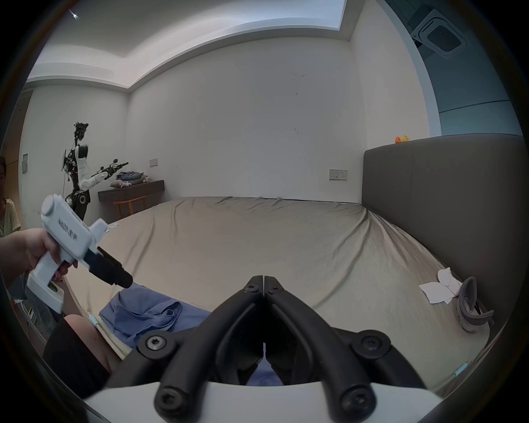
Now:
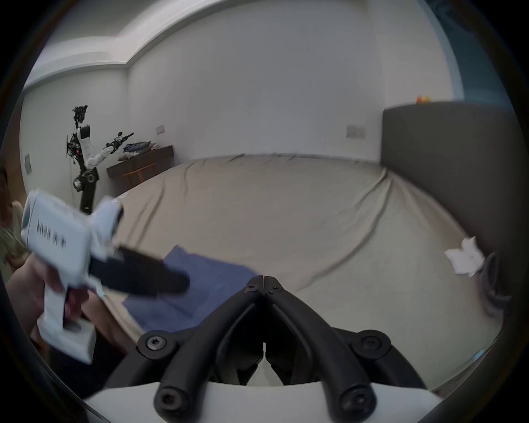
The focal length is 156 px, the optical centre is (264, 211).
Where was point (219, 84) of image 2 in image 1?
[212, 126]
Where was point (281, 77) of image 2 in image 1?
[270, 123]
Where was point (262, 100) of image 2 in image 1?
[252, 145]
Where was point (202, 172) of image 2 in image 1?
[192, 212]
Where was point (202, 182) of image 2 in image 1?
[191, 223]
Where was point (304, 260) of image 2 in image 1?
hidden
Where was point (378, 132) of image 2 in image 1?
[359, 174]
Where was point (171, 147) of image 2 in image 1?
[162, 182]
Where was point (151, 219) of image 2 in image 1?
[143, 256]
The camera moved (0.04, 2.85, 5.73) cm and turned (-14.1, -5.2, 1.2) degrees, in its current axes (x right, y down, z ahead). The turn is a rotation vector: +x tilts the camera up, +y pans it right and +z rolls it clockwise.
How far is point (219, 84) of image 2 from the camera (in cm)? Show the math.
Same point in image 1: (212, 126)
Lens distortion: too large to triangulate
Depth ≈ 115.4 cm
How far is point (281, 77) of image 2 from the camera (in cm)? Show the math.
Same point in image 1: (270, 123)
Lens distortion: too large to triangulate
Depth ≈ 101.7 cm
